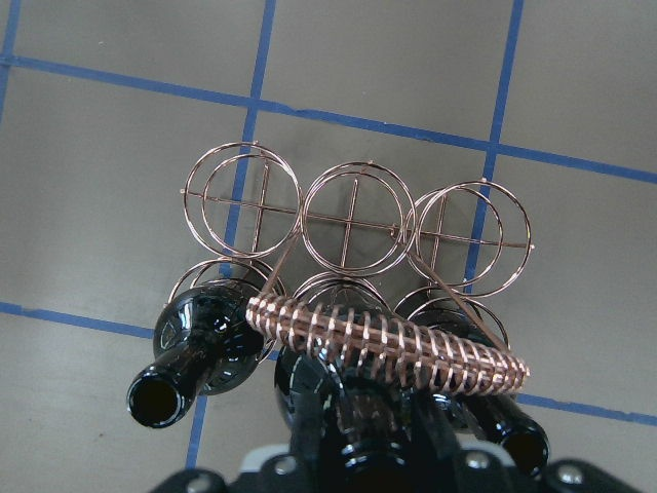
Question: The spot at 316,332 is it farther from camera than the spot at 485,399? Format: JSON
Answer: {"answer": false}

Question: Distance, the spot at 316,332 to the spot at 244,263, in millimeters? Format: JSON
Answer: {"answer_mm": 314}

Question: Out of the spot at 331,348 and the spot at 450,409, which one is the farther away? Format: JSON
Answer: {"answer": "spot at 450,409"}

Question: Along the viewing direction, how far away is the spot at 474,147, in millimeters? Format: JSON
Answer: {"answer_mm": 462}

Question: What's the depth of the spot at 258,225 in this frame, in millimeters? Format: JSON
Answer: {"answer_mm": 460}

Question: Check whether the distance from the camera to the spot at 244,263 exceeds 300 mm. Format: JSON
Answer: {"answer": true}

